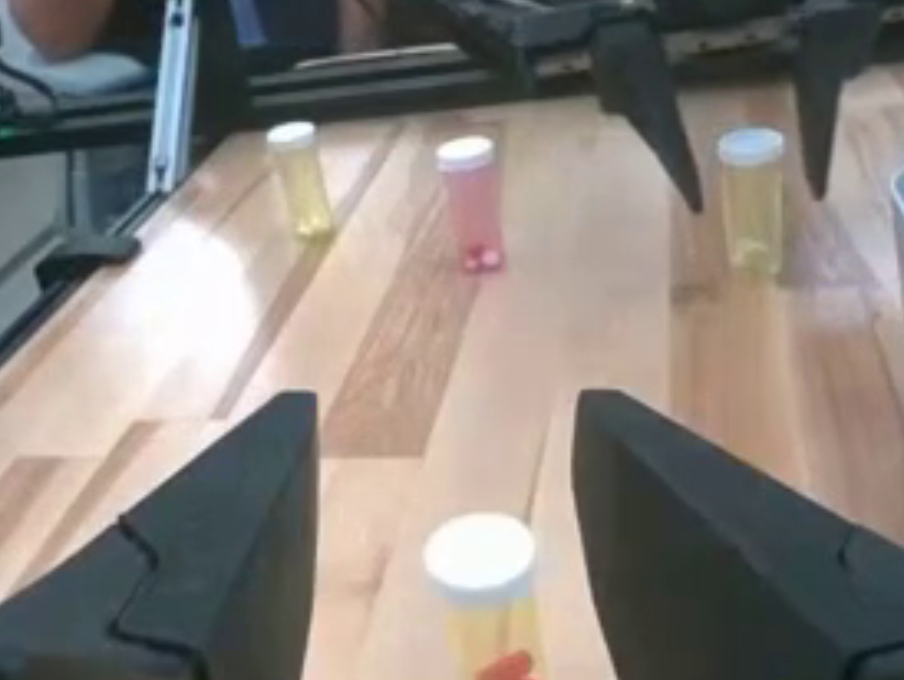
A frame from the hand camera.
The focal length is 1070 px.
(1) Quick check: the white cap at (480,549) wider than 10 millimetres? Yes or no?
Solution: Yes
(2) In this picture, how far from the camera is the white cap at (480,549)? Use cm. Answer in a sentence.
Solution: The white cap at (480,549) lies at roughly 25.7 centimetres from the camera.
